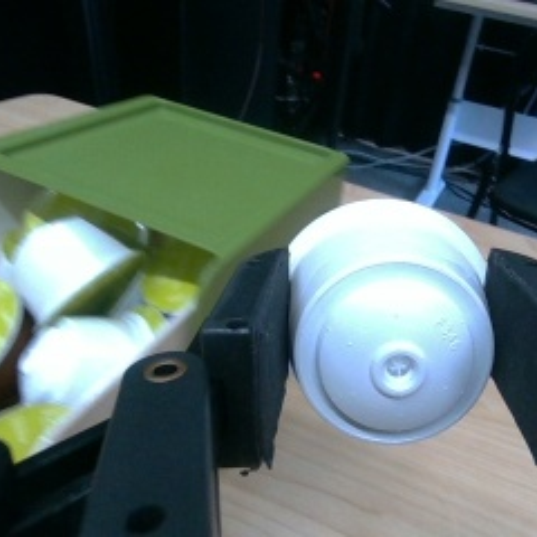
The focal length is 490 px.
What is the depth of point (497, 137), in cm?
173.2
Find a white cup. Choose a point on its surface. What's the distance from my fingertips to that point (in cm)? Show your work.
Where the fingertips would meet: pixel (377, 296), depth ≈ 11.2 cm
White cup: pixel (390, 325), depth ≈ 8.4 cm
Ahead = object depth − fingertip depth = 8.4 − 11.2 = -2.8 cm
Right of the fingertips ≈ 0.0 cm
Down from the fingertips ≈ 0.3 cm
Distance = √(ahead² + right² + down²) = √((-2.8)² + 0.0² + 0.3²) = 2.8 cm
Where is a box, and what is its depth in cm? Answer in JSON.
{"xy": [222, 184], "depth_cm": 22.2}
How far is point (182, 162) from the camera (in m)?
0.237
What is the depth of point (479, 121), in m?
1.739
